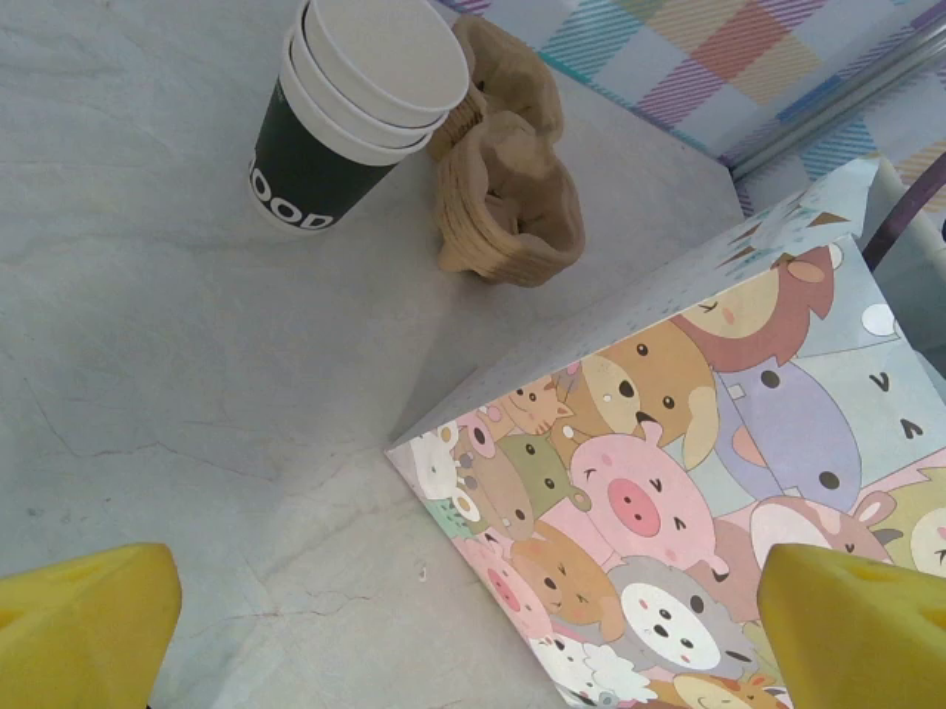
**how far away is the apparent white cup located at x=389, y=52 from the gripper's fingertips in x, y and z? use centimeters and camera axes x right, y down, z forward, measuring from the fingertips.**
(-3.7, -18.1, 18.4)

